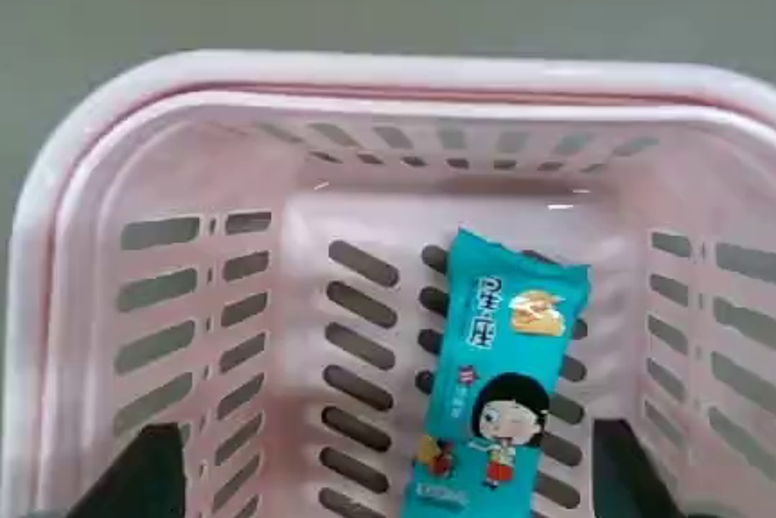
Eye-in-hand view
Tell me if the pink basket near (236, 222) is further right than the fingers. Return a boolean.
False
Based on the hand-eye camera, up or down to aim at the pink basket? Use a full sentence.
Going by the hand-eye camera, the hand must shift toward the pink basket up.
How far does the teal packet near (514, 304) sit to either side of the jaws? Give it in m. Use a full sentence.
To line the gripper up with the teal packet, it needs to move 0.040 m to the right.
Tell me how much farther the gripper must advance to line up with the pink basket. Give it in m. Use a full sentence.
Moving straight along its axis, the tool tip reaches the level of the pink basket after 0.102 m.
